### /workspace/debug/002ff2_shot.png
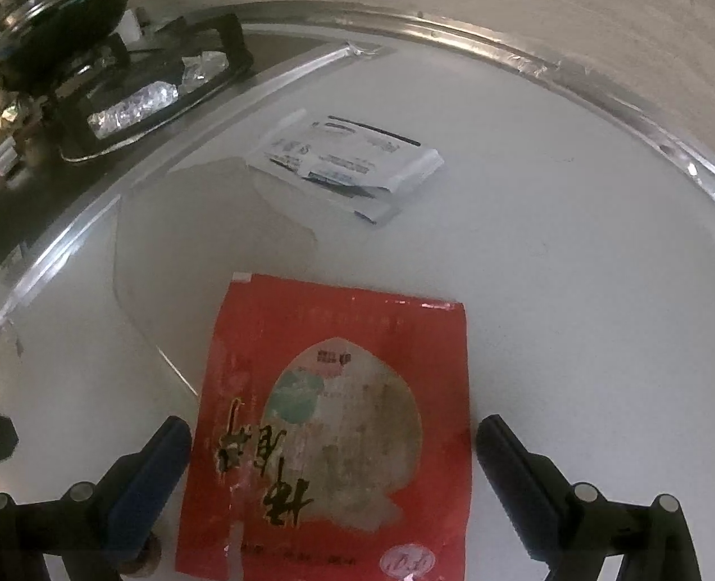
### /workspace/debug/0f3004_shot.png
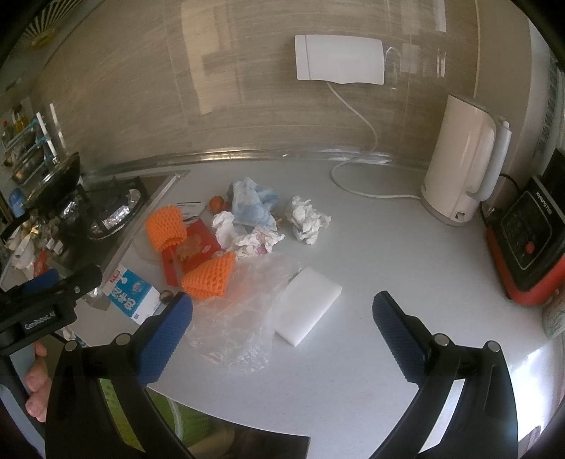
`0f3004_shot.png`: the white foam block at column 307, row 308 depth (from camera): 27.2 cm
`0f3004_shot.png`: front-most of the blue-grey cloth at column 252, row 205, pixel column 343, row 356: Pixel column 343, row 356
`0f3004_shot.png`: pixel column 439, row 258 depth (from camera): 30.8 cm
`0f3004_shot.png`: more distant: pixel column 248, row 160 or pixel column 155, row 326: Pixel column 248, row 160
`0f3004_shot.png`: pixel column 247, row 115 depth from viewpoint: 50.1 cm
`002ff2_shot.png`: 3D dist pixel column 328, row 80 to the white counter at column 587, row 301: 25.0 cm
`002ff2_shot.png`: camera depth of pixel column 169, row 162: 20.4 cm
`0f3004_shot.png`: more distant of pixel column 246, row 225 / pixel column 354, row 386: Pixel column 246, row 225
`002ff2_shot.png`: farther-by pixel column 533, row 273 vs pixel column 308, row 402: 3.4 cm
